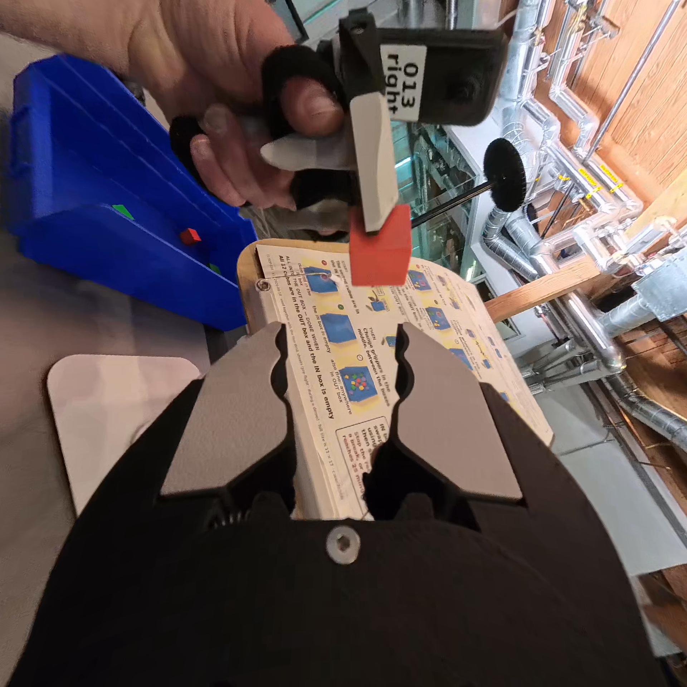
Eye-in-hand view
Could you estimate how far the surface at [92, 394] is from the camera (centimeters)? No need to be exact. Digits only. 25
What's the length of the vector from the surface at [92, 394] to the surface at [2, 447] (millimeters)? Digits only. 67
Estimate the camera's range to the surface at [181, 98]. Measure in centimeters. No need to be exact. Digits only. 17
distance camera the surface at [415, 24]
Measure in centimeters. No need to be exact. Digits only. 367
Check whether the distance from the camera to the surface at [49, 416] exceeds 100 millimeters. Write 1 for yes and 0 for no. 1
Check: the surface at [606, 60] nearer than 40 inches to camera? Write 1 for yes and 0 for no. 0
